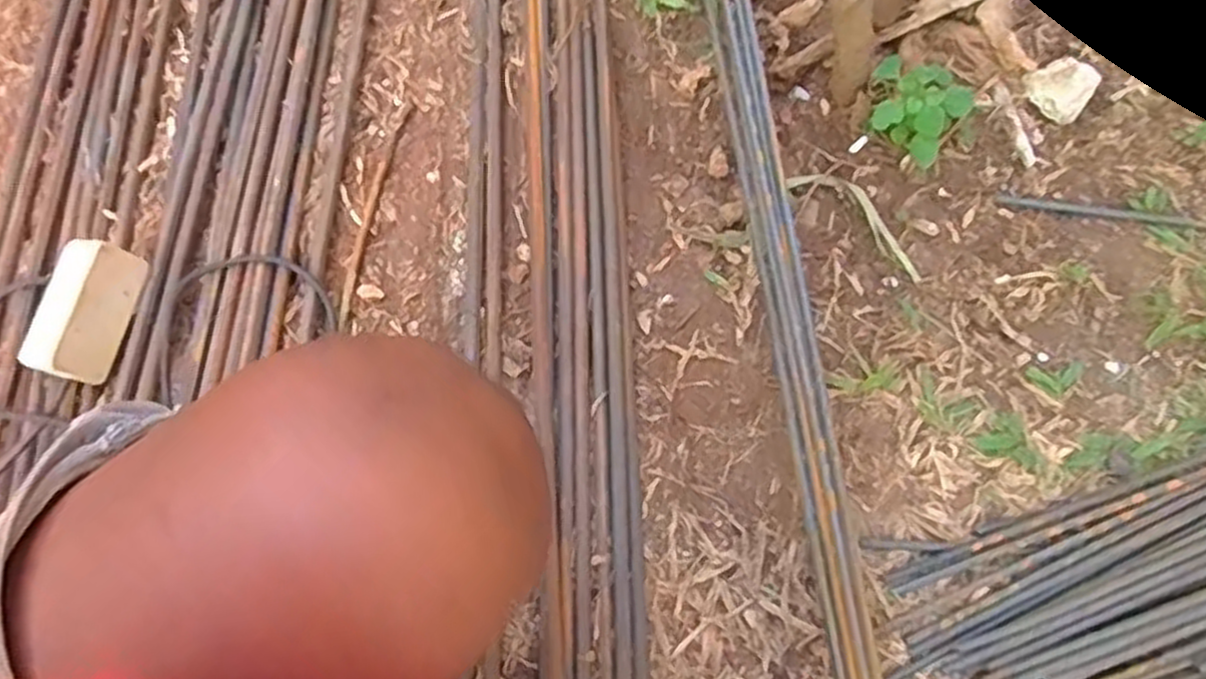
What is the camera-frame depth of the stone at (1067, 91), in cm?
77.3
